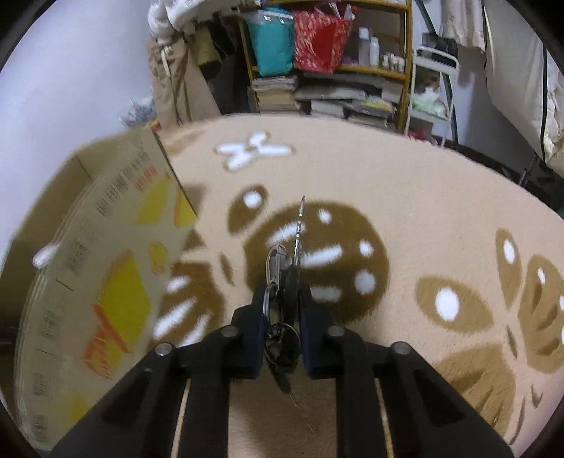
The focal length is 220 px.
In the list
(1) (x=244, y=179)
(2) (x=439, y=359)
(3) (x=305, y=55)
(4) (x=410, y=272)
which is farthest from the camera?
(3) (x=305, y=55)

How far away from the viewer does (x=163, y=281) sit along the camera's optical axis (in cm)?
15.6

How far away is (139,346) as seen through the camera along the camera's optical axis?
12.2 cm

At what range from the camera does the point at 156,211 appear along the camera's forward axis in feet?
0.469

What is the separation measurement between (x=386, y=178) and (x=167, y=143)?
40.2 cm

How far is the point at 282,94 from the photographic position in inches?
31.53

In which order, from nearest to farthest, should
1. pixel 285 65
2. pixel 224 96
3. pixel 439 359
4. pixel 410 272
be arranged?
1. pixel 439 359
2. pixel 410 272
3. pixel 285 65
4. pixel 224 96

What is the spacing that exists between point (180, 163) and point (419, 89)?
3.057 feet

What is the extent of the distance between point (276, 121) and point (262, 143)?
0.265 ft

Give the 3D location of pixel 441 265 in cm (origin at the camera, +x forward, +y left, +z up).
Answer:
(15.0, -13.9, -2.7)

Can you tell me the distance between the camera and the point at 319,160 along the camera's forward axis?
24.2 centimetres

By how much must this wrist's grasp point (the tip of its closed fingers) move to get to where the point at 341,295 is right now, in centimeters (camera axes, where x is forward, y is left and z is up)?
(2.1, -4.3, -0.8)

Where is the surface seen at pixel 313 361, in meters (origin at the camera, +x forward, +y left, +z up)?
(0.067, -0.011, -0.045)

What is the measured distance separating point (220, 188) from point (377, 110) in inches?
33.50

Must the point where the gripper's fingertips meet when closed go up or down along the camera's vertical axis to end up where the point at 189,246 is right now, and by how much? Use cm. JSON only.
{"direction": "up", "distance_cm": 2.5}

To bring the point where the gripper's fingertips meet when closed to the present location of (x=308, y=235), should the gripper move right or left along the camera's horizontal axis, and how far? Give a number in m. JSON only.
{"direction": "right", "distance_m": 0.022}

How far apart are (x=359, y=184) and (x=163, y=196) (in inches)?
7.32

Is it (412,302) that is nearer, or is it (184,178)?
(412,302)

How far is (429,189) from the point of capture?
0.202 meters

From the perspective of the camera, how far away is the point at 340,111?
82.0 centimetres

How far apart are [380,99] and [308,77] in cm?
32.5

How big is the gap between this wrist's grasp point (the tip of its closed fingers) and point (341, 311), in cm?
4.7

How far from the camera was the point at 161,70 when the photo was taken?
0.632 metres

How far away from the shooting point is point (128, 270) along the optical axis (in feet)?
0.381

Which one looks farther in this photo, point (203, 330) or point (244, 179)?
point (244, 179)

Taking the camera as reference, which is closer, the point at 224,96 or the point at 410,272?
the point at 410,272

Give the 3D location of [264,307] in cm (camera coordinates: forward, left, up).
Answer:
(10.0, 0.8, -3.5)
